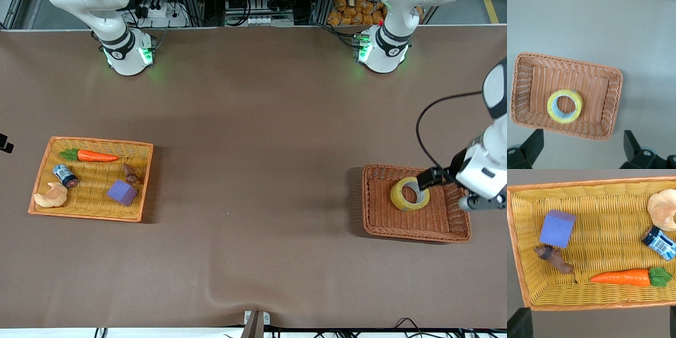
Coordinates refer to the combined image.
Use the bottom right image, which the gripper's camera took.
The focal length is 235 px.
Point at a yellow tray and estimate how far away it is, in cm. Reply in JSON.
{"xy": [519, 260], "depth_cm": 50.9}
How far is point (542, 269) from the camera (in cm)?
57.2
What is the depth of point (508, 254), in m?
0.58
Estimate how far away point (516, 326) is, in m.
0.13
